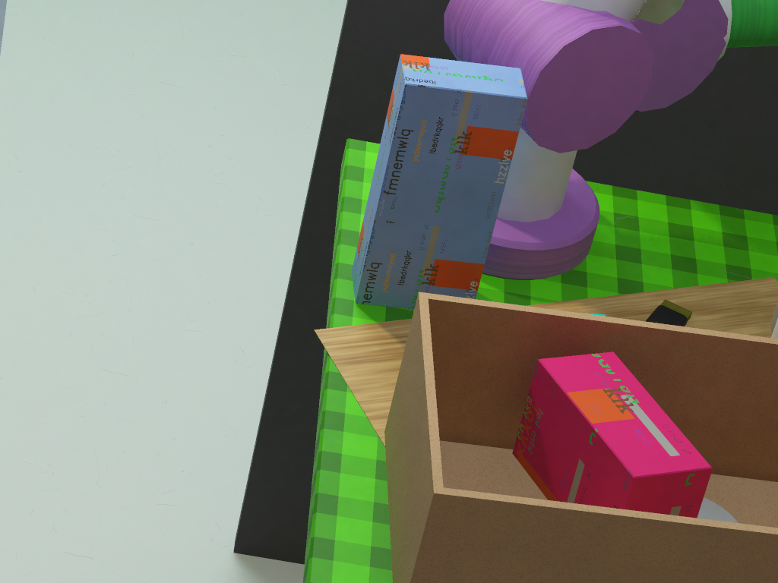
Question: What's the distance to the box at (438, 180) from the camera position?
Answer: The box at (438, 180) is at a depth of 187 cm.

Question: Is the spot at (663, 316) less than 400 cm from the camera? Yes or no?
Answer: Yes.

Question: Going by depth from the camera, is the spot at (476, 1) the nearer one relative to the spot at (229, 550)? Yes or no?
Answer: Yes.

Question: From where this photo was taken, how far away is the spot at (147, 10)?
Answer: The distance between the camera and the spot at (147, 10) comes out to 343 cm.

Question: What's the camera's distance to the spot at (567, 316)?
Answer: Along the camera's viewing axis, the spot at (567, 316) is 176 cm out.

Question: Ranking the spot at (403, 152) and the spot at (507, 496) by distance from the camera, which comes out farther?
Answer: Between the spot at (507, 496) and the spot at (403, 152), the one that lies farther from the camera is the spot at (403, 152).

